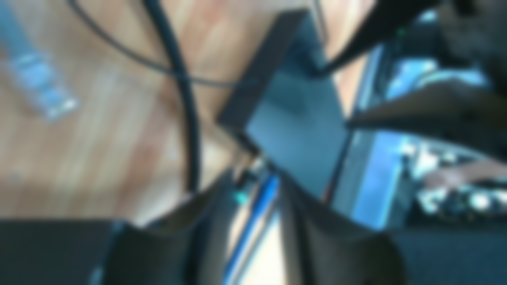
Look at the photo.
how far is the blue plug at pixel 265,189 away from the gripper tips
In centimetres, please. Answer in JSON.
{"value_cm": 4.6}

